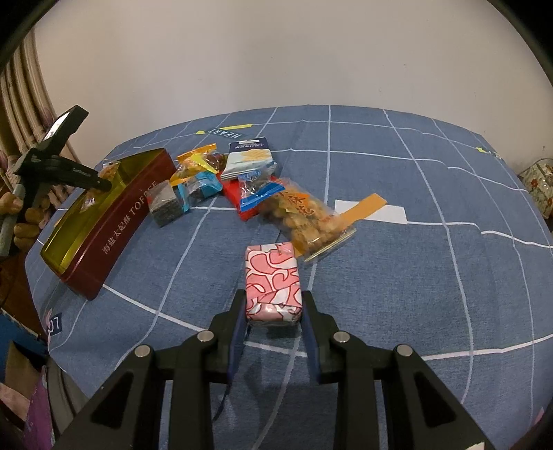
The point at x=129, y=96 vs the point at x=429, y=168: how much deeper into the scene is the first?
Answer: Roughly 24.6 cm
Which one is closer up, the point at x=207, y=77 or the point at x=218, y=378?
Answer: The point at x=218, y=378
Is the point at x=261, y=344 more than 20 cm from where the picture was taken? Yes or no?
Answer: No
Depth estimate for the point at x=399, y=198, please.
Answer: Roughly 19.4 cm
